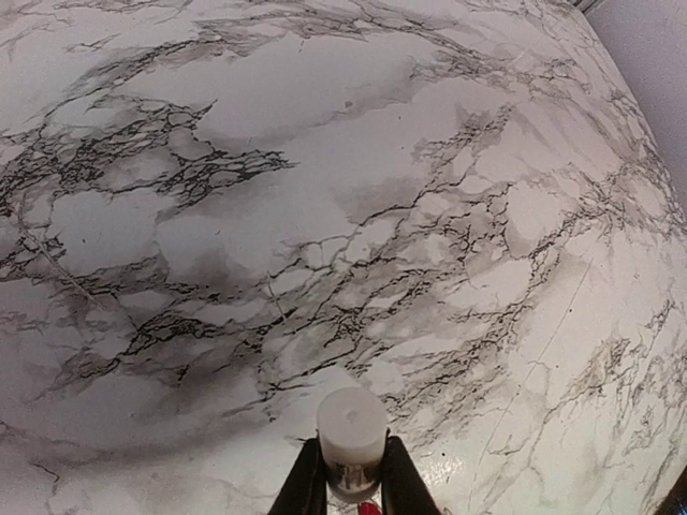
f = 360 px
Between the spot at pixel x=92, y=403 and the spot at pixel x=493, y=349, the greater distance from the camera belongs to the spot at pixel x=493, y=349.
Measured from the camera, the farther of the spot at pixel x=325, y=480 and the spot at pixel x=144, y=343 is the spot at pixel x=144, y=343.
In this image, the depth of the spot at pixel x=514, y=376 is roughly 19.6 cm.
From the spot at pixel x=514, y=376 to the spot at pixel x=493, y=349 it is 2.4 cm.
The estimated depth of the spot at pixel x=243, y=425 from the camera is 14.3 cm.
